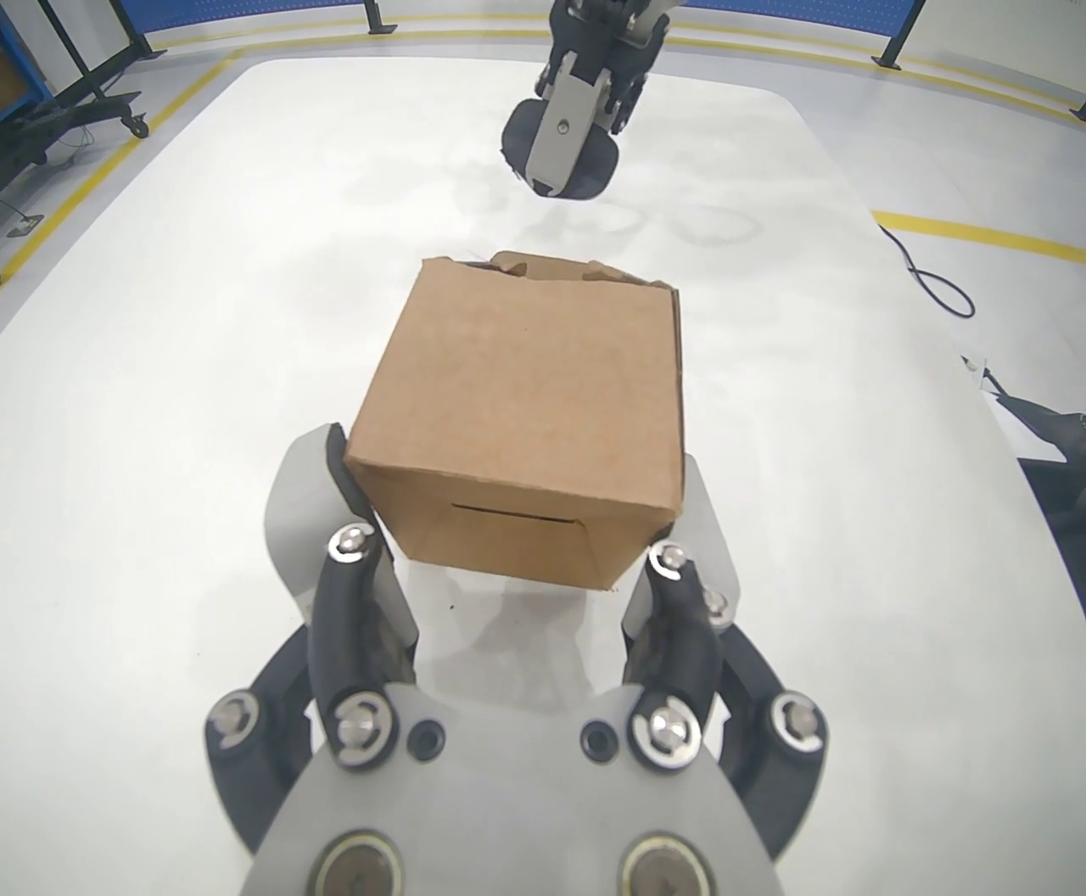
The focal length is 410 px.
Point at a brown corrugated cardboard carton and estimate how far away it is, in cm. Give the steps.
Location: (518, 430)
Opposite edges: (368, 391), (682, 439)
Apparent size = √((682 - 368)² + (439 - 391)²) = 318 px
Physical size ≈ 7.5 cm
Distance = focal length × physical size / apparent size = 410 × 7.5 / 318 = 9.7 cm
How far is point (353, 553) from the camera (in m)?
0.081
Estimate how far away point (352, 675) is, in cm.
6.3
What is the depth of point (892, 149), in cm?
152.7
